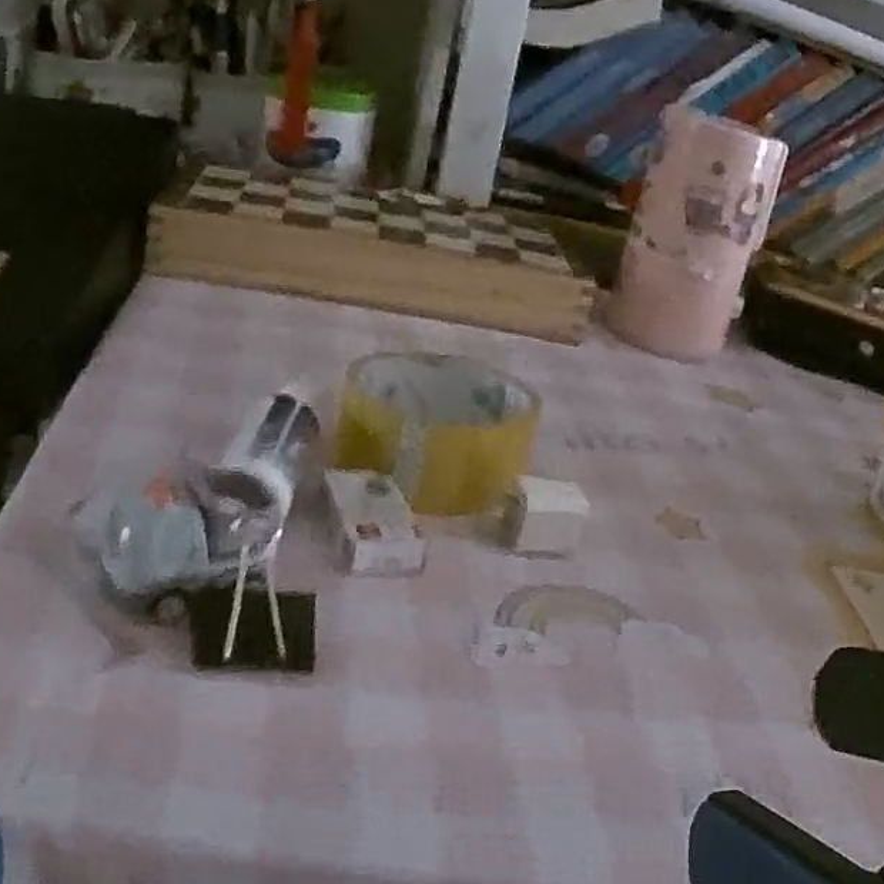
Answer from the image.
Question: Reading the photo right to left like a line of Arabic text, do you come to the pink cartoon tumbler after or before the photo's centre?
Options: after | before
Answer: before

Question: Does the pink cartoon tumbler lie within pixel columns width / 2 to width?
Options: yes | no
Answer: yes

